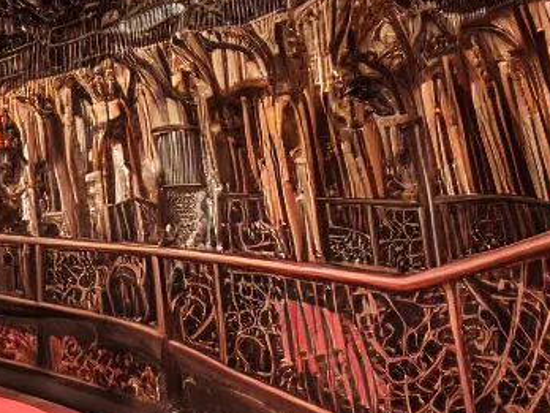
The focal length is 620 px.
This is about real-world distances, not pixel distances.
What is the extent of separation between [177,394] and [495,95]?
4.21 meters

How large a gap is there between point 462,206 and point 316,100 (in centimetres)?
197

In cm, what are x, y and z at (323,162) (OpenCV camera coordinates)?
(53, -53, 721)

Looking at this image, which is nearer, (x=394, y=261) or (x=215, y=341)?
(x=215, y=341)

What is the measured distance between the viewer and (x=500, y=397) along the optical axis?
2898mm

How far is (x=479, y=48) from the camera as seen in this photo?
630 cm

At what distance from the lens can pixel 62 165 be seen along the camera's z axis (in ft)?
25.8

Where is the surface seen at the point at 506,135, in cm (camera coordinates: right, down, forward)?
(218, -71, 620)

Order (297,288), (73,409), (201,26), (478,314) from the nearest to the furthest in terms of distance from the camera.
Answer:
(478,314), (297,288), (73,409), (201,26)

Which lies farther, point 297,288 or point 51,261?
point 51,261

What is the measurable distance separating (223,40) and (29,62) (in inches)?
116

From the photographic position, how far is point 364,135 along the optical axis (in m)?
7.20

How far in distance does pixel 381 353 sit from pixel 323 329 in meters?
0.45

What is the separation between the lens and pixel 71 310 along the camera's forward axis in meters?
4.95

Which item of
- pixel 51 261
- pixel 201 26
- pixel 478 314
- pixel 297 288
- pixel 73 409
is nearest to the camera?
pixel 478 314

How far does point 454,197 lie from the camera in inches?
251

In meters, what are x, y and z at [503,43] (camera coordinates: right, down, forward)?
(2.16, -1.58, 6.11)

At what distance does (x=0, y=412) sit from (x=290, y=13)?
494cm

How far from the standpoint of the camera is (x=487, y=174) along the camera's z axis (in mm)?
6359

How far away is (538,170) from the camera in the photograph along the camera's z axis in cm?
602

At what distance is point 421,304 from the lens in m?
3.05

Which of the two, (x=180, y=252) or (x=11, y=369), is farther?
(x=11, y=369)

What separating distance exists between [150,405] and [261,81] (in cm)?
414
